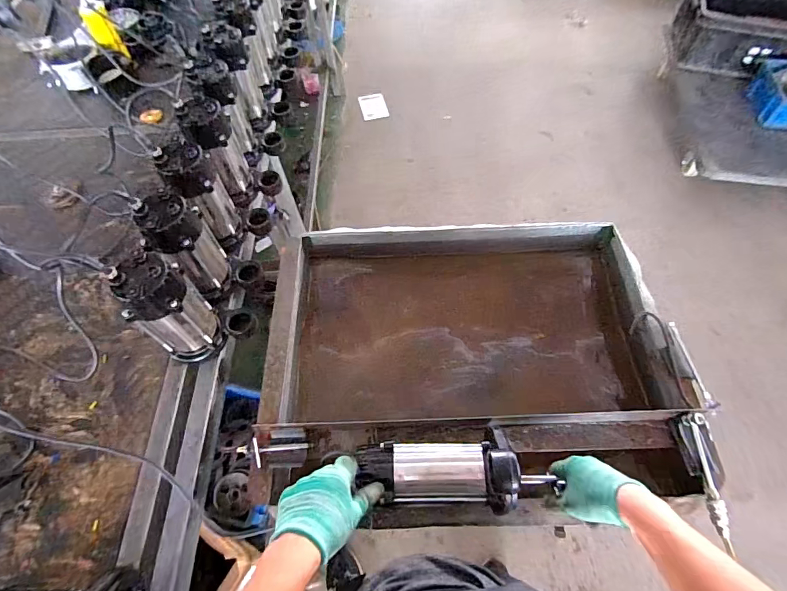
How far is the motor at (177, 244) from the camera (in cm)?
78.8
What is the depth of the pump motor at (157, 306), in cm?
73.2
